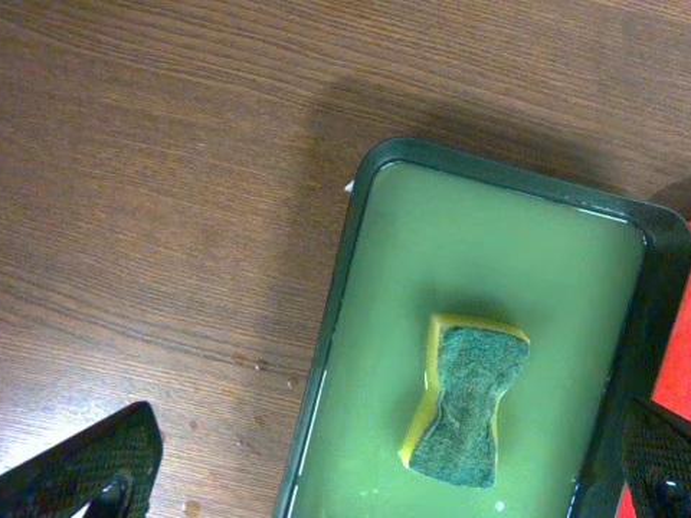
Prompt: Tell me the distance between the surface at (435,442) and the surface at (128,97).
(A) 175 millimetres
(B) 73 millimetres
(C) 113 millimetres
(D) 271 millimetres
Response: (D) 271 millimetres

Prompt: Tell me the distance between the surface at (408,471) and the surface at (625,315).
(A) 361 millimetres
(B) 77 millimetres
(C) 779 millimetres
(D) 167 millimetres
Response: (D) 167 millimetres

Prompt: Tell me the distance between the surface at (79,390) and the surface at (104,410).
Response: 19 millimetres

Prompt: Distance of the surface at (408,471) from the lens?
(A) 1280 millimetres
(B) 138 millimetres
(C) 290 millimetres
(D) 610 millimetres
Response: (C) 290 millimetres

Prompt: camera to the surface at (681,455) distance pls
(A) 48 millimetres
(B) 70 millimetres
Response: (B) 70 millimetres

